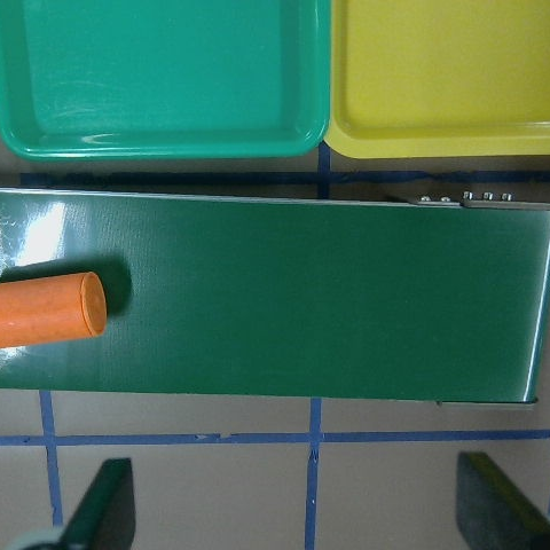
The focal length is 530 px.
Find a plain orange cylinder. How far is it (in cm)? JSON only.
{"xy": [60, 308], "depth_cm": 35.8}
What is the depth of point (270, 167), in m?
0.437
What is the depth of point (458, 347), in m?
0.401
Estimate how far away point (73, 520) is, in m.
0.114
